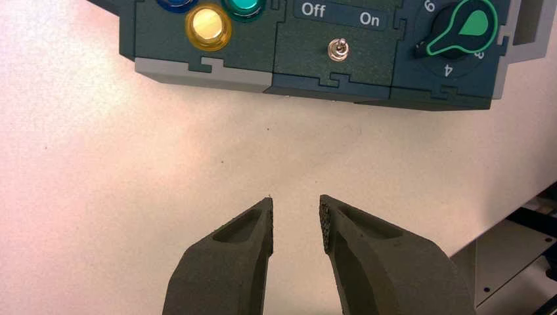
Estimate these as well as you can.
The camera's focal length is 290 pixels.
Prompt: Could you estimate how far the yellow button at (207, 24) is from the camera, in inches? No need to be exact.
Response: roughly 8 in

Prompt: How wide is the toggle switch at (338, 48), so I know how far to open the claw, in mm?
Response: roughly 18 mm

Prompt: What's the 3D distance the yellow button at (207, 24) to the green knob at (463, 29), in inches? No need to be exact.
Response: roughly 8 in

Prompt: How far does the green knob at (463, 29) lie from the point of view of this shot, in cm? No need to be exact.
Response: roughly 22 cm

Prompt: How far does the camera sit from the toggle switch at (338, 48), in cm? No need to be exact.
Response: roughly 22 cm

